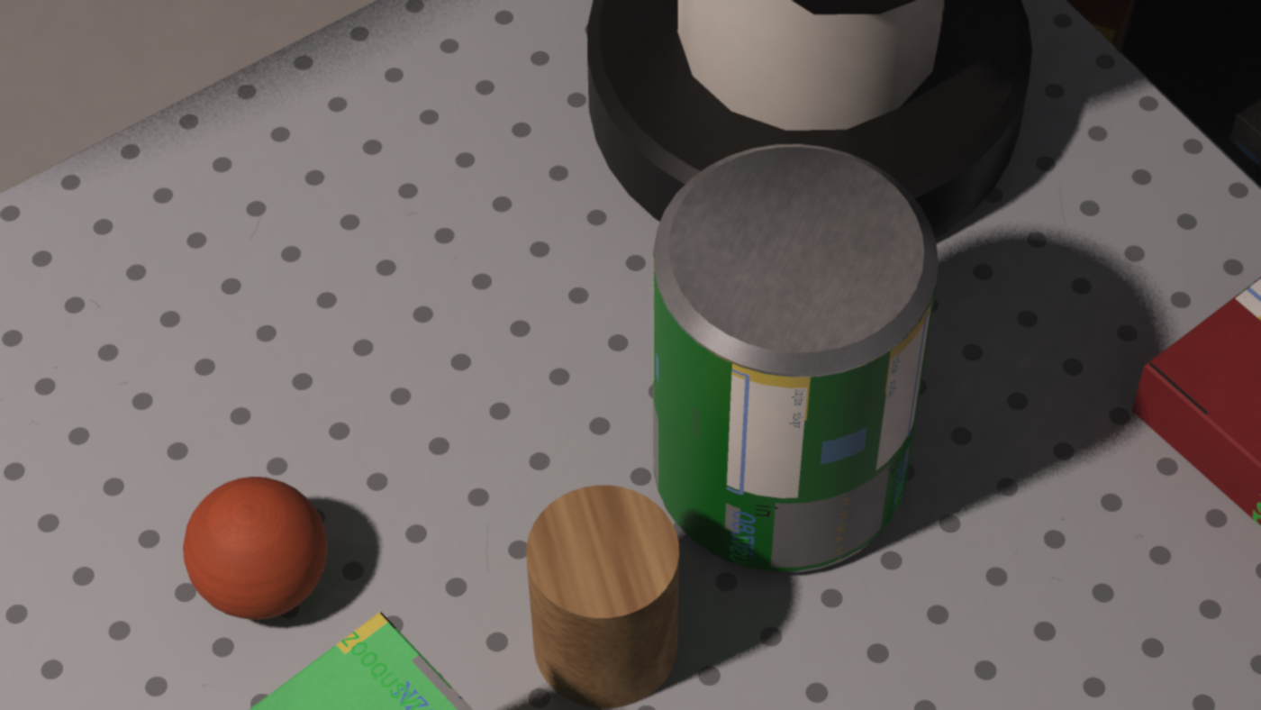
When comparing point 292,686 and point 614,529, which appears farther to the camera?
point 614,529

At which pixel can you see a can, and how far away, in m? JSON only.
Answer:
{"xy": [788, 354], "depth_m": 0.668}

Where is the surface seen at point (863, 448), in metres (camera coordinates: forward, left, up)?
(0.707, -0.062, -0.025)

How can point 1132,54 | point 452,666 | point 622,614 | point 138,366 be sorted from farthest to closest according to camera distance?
point 1132,54 → point 138,366 → point 452,666 → point 622,614

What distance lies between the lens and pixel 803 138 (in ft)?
2.629

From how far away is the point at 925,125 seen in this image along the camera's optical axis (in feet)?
2.636

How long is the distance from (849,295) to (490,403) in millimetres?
153

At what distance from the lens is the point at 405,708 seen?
644 mm

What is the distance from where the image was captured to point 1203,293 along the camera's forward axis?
31.93 inches

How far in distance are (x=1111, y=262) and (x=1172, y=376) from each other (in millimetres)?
65

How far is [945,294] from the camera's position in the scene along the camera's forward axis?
0.812 m

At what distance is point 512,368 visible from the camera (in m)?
0.797

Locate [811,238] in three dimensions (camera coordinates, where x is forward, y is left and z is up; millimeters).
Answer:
(687, -47, 30)

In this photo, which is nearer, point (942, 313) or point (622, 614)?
point (622, 614)

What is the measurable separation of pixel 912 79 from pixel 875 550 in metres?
0.147

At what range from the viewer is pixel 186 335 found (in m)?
0.805

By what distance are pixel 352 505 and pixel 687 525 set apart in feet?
0.323

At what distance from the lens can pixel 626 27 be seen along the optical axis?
0.826 metres
